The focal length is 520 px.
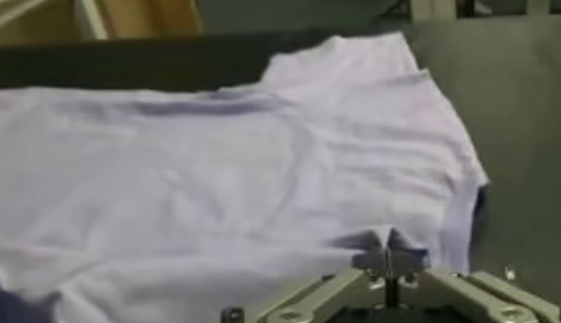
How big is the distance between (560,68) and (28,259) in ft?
1.473

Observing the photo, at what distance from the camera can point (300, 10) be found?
296.9cm

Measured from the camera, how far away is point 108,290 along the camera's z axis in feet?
0.943

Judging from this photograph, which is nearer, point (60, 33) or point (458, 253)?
point (458, 253)

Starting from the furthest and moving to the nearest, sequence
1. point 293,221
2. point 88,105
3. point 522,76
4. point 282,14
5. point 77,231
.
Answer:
point 282,14
point 88,105
point 522,76
point 77,231
point 293,221

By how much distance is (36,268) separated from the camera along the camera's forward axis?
0.324 metres

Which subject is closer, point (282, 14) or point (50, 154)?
point (50, 154)

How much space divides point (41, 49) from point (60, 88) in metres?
0.150

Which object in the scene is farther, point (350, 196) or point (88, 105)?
point (88, 105)

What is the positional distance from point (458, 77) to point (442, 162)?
5.78 inches

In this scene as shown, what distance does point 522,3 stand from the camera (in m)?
2.493

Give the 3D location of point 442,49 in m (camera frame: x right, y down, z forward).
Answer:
(0.172, -0.118, 0.523)

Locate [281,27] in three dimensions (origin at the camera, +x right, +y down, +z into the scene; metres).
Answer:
(0.012, -0.731, 2.817)

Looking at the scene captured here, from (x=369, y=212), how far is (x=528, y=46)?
0.960ft

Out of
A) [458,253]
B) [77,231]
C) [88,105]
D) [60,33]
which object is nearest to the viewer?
[458,253]

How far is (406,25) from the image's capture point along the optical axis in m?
0.583

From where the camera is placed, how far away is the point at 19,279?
1.045 ft

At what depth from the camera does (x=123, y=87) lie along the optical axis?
23.27 inches

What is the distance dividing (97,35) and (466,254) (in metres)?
1.281

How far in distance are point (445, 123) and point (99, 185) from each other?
11.11 inches

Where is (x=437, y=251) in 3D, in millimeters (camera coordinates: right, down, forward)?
(91, 52, 289)

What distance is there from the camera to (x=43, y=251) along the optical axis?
34.3 centimetres

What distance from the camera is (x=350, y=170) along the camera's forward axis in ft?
1.257
